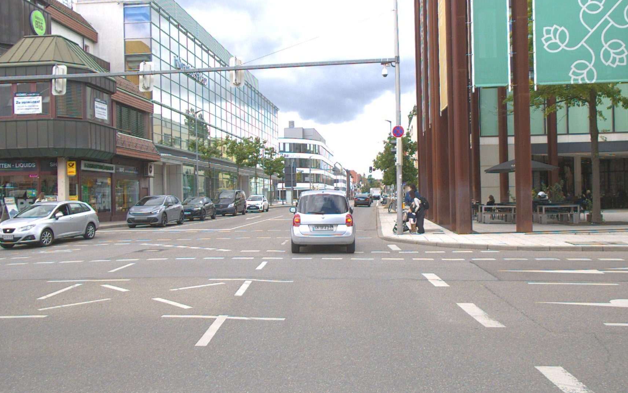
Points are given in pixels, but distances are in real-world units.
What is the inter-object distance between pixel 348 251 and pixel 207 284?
6.13 meters

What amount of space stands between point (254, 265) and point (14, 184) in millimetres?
22641

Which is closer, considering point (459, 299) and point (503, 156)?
point (459, 299)

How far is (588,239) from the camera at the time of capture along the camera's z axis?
16.2 meters

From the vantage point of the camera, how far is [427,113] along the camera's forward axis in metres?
29.9

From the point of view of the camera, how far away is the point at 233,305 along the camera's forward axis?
26.7 feet

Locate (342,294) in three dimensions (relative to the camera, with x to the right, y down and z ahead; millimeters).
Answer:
(432, 1408, 8988)

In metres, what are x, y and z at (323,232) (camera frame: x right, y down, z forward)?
(0.24, 0.84, 14.45)

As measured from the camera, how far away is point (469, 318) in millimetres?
7285

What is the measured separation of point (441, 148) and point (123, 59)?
33.0m

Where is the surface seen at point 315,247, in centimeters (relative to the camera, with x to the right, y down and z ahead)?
(4, 122, 1513)

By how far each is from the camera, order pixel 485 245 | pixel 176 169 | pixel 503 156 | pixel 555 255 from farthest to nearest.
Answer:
pixel 176 169
pixel 503 156
pixel 485 245
pixel 555 255

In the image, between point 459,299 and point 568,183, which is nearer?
point 459,299

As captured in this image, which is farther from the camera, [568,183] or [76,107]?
[568,183]

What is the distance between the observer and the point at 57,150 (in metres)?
29.0

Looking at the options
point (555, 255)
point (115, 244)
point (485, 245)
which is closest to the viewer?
point (555, 255)

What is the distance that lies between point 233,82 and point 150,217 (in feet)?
34.1

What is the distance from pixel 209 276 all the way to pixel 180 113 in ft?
153

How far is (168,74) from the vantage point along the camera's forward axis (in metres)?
21.0

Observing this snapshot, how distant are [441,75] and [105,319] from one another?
20.5m

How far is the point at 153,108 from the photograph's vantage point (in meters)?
40.9

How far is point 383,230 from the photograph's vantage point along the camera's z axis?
22.9 meters

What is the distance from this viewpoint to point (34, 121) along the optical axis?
94.9ft
